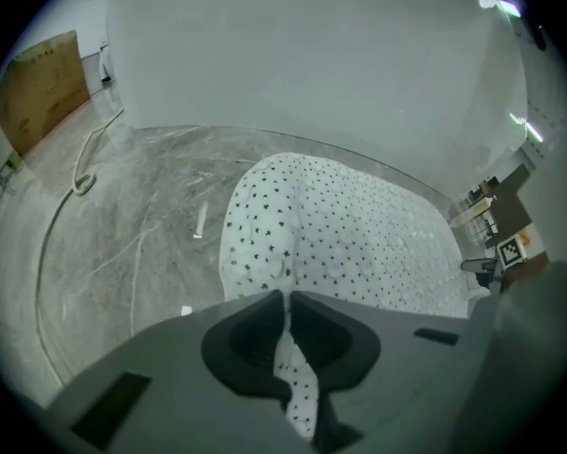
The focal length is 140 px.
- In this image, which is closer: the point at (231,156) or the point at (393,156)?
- The point at (231,156) is in front.
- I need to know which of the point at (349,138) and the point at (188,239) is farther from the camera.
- The point at (349,138) is deeper.
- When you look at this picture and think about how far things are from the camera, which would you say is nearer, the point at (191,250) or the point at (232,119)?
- The closer one is the point at (191,250).
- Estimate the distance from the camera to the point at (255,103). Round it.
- Close to 20 cm.
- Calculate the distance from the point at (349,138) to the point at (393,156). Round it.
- Looks like 15 cm.
